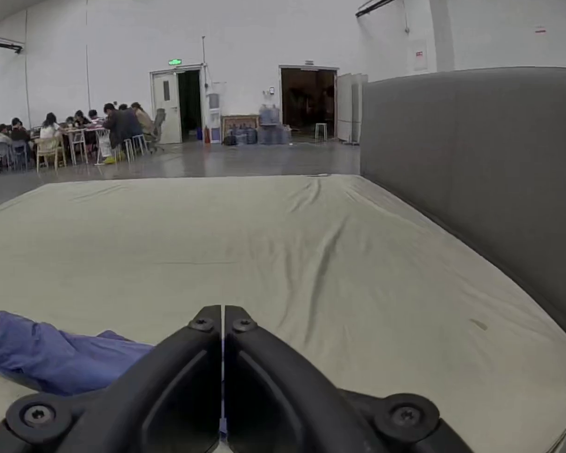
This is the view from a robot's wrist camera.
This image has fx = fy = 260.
* **depth of the spot at pixel (190,143):** 672 centimetres
* **the spot at pixel (17,81) distance to camera:** 435 centimetres
* **farther item, the spot at pixel (365,355) vs the spot at pixel (275,169):** the spot at pixel (275,169)
* **depth at the spot at pixel (225,83):** 614 centimetres
* **the spot at pixel (205,100) z-depth:** 616 centimetres
